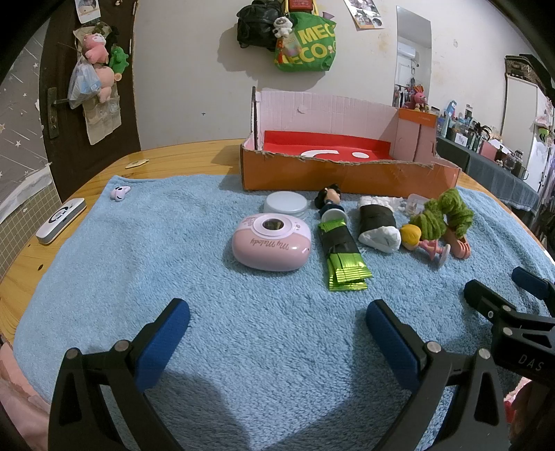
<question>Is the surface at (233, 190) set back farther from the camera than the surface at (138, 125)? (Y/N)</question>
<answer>N</answer>
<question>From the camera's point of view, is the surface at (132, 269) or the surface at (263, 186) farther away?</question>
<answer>the surface at (263, 186)</answer>
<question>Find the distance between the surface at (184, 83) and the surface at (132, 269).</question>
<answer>1347mm</answer>
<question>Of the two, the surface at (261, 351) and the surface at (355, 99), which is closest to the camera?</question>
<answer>the surface at (261, 351)</answer>
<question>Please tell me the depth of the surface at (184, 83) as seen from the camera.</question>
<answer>939mm</answer>
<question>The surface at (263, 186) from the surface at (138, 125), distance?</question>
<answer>1447mm</answer>
